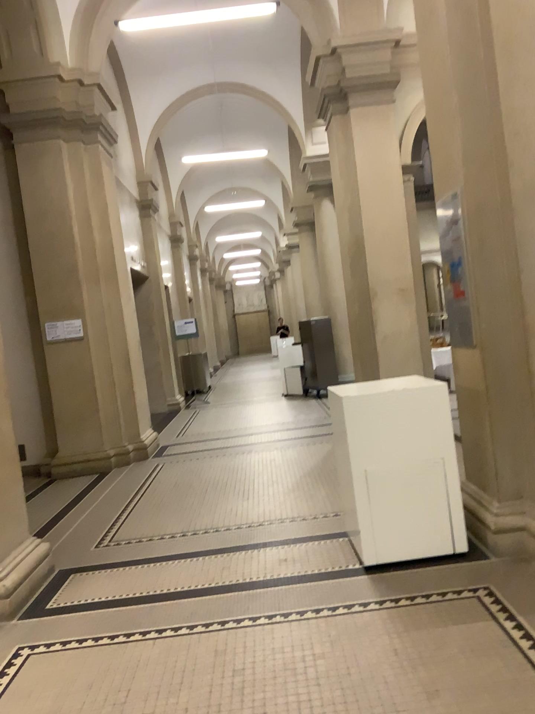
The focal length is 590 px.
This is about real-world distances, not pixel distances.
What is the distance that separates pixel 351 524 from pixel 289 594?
31.5 inches

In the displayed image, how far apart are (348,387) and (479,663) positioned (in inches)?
61.4

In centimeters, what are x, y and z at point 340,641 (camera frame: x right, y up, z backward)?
(32, -127, -264)

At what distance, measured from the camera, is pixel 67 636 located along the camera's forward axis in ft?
9.80

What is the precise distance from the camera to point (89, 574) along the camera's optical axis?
12.3ft

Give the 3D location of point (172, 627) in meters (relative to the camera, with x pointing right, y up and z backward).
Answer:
(-0.48, -1.36, -2.95)

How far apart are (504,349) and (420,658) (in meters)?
1.70

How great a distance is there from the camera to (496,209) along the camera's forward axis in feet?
10.7

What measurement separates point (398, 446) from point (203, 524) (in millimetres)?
1802

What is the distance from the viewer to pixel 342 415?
134 inches

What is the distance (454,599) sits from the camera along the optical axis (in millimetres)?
2877

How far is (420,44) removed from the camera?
3727mm

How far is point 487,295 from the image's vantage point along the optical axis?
132 inches

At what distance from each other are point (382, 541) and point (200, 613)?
1074 millimetres

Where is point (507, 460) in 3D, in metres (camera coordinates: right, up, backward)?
(1.34, -0.59, -3.34)

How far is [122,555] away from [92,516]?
3.26ft

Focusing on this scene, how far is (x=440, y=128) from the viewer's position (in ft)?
11.4

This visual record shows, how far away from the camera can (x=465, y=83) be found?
10.8 feet
